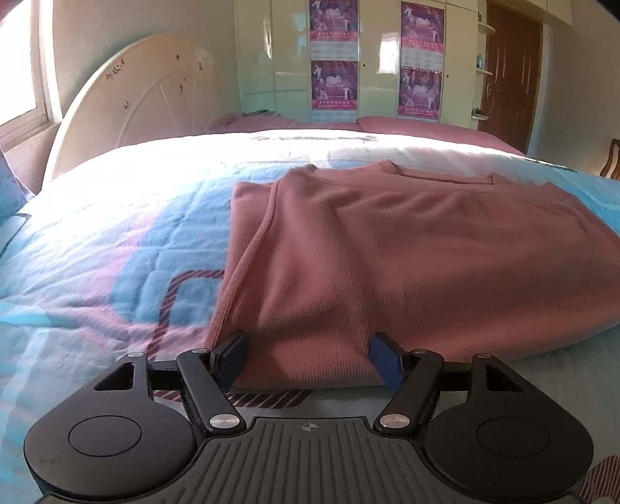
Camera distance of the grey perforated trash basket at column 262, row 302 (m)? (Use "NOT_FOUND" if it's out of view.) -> NOT_FOUND
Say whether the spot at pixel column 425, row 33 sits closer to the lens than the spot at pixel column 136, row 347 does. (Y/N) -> N
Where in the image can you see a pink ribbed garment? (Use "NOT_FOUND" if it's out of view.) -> column 407, row 252
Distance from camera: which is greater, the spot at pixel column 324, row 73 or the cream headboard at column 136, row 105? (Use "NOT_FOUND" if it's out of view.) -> The spot at pixel column 324, row 73
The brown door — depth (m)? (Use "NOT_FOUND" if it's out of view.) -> 2.14 m
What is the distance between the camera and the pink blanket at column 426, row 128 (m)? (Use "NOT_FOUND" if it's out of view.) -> 1.58 m
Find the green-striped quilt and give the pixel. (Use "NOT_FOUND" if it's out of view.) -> NOT_FOUND
